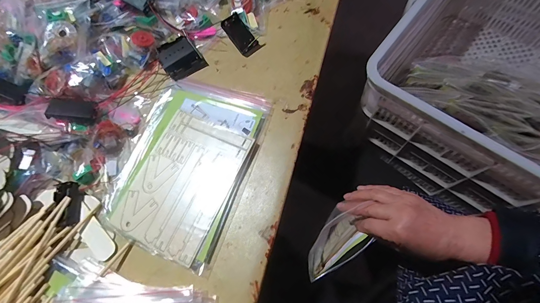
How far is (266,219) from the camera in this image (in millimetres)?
356

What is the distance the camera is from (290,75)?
42.5cm

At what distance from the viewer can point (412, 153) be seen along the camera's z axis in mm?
640

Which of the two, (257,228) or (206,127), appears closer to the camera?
(257,228)

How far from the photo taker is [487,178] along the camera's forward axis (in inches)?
20.78

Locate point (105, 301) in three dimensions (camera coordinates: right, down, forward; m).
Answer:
(-0.185, 0.169, 0.320)

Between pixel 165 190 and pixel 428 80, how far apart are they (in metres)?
0.587

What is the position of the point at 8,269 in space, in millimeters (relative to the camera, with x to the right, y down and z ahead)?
(-318, 144, 346)

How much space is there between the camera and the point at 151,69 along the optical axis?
0.458 meters

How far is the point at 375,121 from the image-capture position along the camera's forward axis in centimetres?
61.7

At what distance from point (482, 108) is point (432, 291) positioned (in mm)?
492

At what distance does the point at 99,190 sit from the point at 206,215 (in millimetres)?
164

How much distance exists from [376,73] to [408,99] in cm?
7.3

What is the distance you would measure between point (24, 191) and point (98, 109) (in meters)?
0.147

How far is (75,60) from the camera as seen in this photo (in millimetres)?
419

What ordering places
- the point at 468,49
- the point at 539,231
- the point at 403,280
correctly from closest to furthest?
1. the point at 539,231
2. the point at 403,280
3. the point at 468,49

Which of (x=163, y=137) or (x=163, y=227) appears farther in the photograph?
(x=163, y=137)

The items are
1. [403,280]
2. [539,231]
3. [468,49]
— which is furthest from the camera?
[468,49]

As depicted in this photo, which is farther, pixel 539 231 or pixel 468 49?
pixel 468 49

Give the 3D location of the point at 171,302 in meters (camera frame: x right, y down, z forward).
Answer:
(-0.109, 0.168, 0.316)

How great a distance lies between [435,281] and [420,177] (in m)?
0.479

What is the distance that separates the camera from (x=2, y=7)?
1.506 ft

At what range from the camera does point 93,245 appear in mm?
373
